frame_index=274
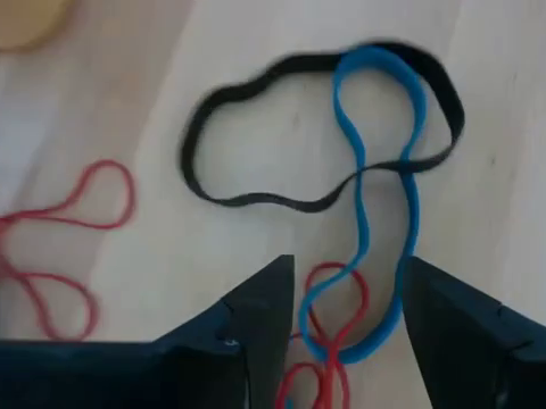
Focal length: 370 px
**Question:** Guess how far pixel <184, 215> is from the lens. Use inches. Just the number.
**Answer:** 7.3

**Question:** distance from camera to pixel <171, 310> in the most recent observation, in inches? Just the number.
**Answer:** 7.1

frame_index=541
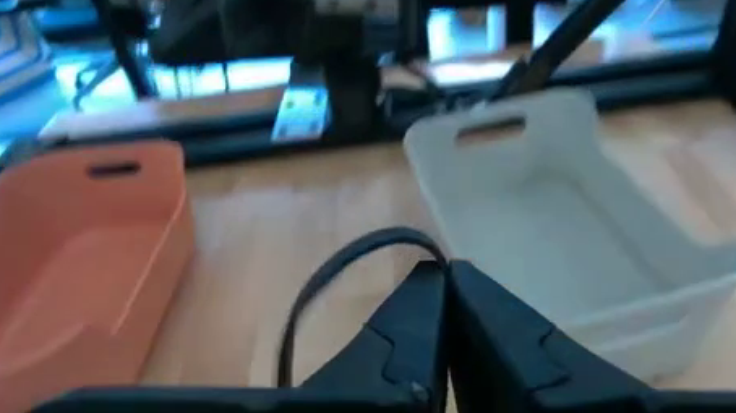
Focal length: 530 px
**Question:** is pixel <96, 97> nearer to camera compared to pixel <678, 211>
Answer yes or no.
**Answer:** No

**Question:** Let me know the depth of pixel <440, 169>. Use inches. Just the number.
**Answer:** 15.3

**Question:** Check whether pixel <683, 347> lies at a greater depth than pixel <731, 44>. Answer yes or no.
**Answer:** No

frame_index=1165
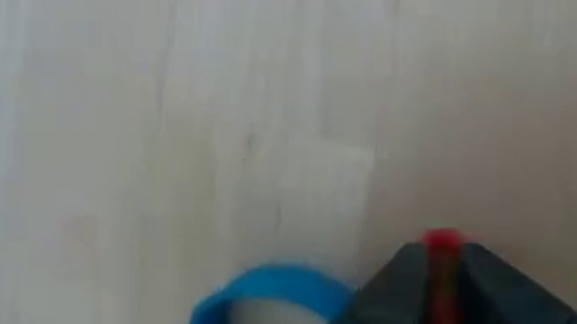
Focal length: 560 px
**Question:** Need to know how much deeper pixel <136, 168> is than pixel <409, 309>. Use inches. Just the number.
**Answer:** 2.0

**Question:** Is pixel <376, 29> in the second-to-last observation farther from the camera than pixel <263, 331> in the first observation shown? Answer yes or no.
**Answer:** Yes

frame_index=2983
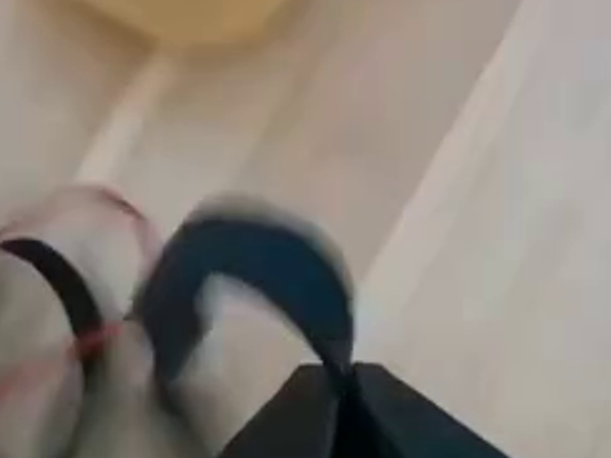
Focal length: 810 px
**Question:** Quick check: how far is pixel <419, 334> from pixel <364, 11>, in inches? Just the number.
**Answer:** 4.0

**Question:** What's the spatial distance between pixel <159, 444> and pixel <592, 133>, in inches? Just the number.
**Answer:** 6.2

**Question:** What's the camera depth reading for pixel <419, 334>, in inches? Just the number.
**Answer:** 9.3

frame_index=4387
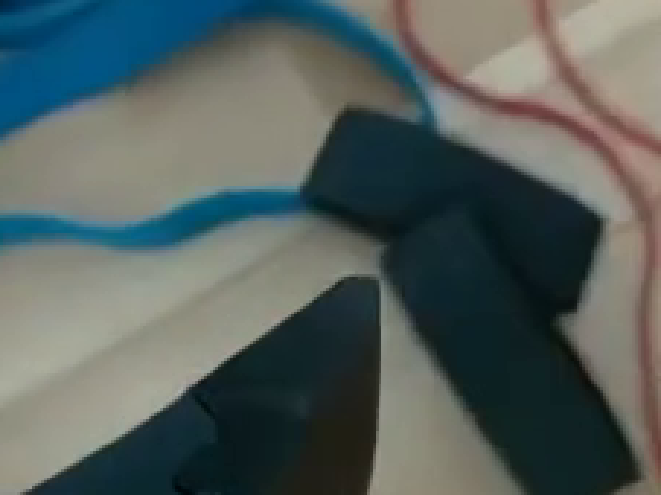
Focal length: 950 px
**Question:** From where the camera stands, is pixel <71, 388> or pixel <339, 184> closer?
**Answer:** pixel <339, 184>

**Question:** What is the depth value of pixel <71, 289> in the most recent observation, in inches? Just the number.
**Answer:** 8.0

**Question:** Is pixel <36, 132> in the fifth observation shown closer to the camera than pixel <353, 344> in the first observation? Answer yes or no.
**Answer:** No

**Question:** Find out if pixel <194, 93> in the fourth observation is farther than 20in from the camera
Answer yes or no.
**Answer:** No

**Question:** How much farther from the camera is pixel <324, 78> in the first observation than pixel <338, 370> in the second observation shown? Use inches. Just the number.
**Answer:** 5.0

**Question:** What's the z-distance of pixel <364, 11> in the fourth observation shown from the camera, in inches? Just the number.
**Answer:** 10.1

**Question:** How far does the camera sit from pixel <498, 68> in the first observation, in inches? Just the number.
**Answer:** 7.2

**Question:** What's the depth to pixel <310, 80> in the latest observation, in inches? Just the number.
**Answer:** 8.0

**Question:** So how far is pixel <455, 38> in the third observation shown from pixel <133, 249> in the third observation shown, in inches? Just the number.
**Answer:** 3.1

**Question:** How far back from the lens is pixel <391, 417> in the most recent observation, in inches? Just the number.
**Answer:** 7.3

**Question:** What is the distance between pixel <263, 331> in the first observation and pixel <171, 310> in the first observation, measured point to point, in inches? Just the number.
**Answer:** 4.6

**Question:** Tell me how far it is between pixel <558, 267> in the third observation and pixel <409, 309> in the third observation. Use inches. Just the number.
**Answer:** 1.7

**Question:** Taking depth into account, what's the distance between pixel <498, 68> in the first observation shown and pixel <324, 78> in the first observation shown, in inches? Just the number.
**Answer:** 3.6

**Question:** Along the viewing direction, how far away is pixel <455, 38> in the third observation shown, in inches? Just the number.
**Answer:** 4.0

